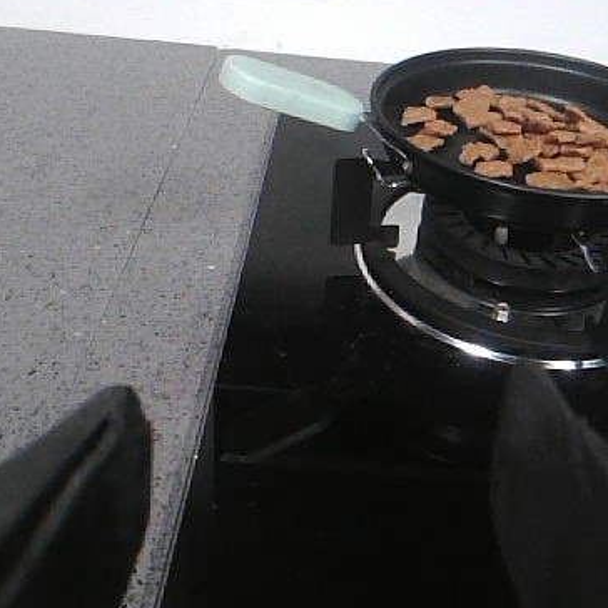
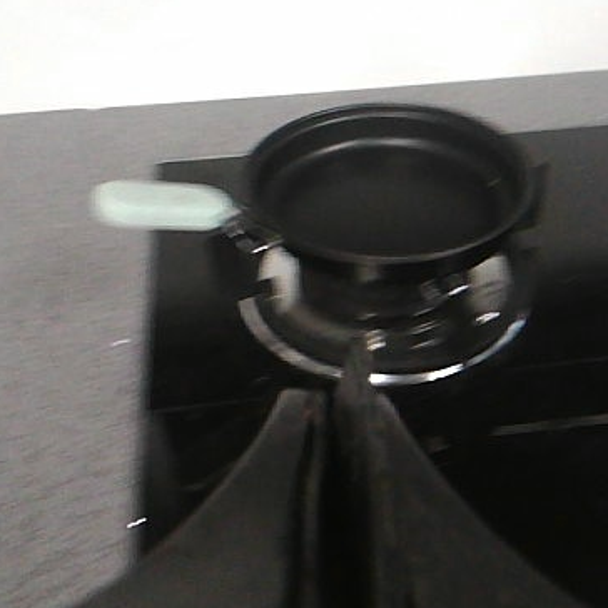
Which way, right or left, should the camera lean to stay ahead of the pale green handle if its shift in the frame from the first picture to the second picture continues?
Left
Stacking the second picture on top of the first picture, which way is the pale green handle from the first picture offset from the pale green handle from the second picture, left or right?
Right
